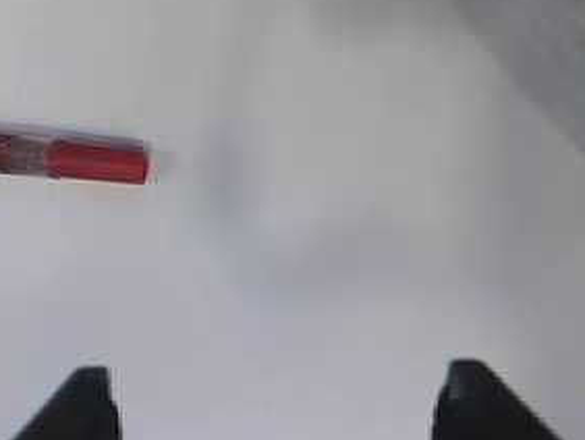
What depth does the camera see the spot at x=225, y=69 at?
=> roughly 35.2 centimetres
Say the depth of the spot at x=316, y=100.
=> roughly 35.0 centimetres
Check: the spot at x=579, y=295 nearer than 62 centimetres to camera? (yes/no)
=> yes
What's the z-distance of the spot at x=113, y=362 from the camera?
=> roughly 35.7 centimetres
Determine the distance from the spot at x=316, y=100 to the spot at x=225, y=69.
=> roughly 3.4 centimetres
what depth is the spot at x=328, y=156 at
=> roughly 35.1 centimetres
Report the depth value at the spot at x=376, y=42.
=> roughly 34.9 centimetres
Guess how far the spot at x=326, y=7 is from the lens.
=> roughly 34.9 centimetres
